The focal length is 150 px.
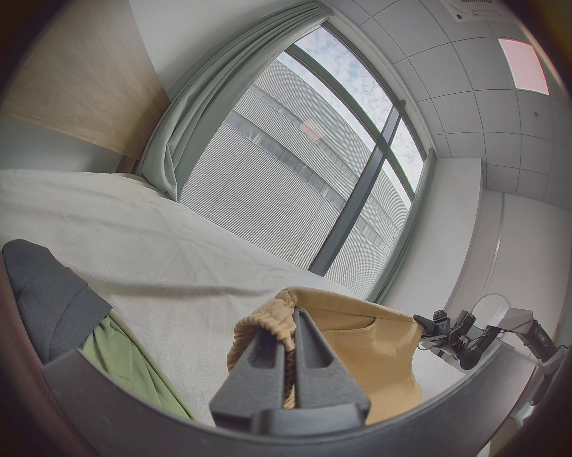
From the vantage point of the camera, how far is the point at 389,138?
1394mm

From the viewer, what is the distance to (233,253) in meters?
0.596

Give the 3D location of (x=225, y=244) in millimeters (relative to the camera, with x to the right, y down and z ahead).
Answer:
(-261, 67, 649)

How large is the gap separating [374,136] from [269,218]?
4.981ft

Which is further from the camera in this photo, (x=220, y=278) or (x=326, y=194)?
(x=326, y=194)

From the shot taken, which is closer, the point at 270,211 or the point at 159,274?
the point at 159,274

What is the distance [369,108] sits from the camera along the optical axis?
4.404 feet

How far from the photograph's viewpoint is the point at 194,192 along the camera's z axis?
33.78 inches

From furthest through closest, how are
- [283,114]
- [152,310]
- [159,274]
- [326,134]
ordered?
1. [326,134]
2. [283,114]
3. [159,274]
4. [152,310]

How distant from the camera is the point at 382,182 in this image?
1542 millimetres

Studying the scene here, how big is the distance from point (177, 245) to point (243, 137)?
0.872m

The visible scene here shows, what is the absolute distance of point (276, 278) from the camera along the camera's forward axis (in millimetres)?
598

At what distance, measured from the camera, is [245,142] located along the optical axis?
942 millimetres

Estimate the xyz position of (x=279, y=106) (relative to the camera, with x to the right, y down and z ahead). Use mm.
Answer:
(-49, -937, 989)

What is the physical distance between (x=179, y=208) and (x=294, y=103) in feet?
3.781

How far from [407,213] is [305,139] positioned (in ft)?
5.862

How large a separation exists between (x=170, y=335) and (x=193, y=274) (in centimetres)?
16.5

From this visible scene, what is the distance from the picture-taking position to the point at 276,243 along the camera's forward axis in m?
1.183

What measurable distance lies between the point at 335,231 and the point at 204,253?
1.210 metres

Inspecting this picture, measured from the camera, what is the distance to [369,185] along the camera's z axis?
135.9cm

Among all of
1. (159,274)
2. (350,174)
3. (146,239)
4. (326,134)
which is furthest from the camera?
(350,174)

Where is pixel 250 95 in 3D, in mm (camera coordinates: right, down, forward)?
(-256, -963, 881)

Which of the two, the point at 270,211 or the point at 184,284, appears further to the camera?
the point at 270,211
